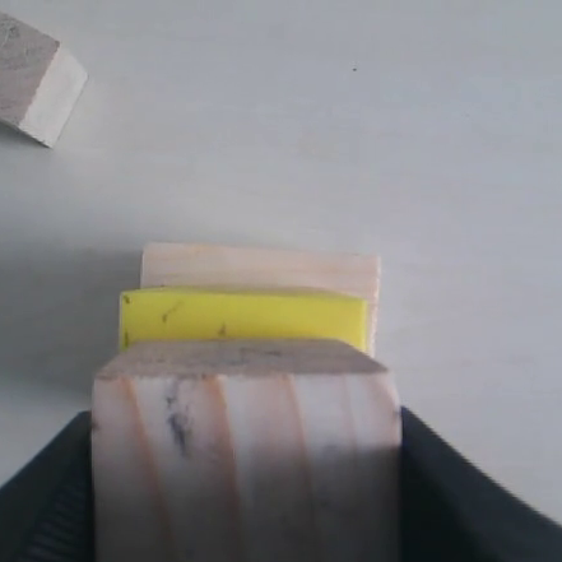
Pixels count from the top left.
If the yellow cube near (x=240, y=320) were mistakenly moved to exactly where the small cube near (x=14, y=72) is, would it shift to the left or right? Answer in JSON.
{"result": "left"}
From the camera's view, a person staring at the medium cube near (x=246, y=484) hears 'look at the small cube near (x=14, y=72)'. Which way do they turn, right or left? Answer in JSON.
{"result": "left"}
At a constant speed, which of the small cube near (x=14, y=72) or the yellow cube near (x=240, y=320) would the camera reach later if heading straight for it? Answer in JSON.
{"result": "the small cube"}
